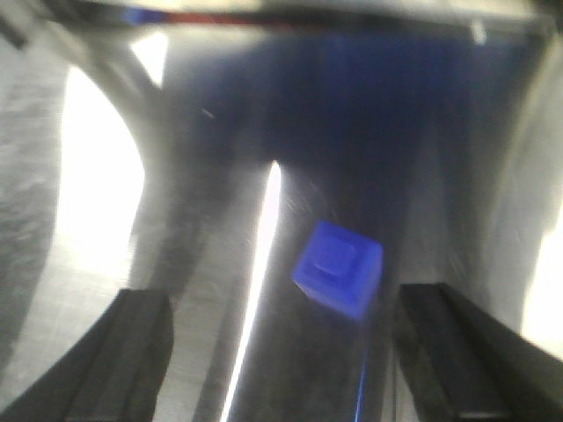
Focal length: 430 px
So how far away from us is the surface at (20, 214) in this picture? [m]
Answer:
About 0.435 m.
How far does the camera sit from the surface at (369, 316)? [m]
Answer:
About 0.334 m.
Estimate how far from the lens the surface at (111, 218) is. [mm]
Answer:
About 414 mm.
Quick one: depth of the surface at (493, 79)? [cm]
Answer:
About 40.4 cm.
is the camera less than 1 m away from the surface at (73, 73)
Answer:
Yes.
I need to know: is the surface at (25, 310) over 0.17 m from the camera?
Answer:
Yes.
